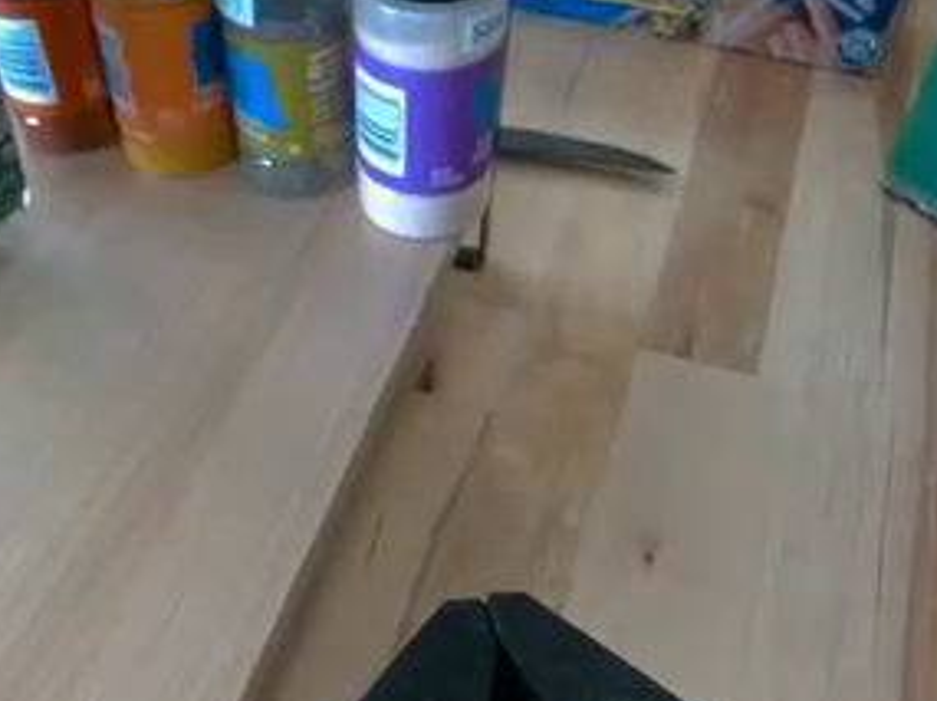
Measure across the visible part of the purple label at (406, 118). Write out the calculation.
True size ≈ 4.4 cm
Opposite edges: (356, 118), (494, 118)
Size in the image = 494 − 356 = 138 px
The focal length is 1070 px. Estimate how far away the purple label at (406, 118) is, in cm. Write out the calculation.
Distance = focal length × true size / size in the image = 1070 × 4.4 / 138 = 34.1 cm
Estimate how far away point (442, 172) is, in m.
0.347
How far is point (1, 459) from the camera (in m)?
0.319
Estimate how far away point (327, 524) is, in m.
0.308
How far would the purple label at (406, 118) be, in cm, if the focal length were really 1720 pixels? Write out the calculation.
Distance = focal length × true size / size in the image = 1720 × 4.4 / 138 = 54.8 cm
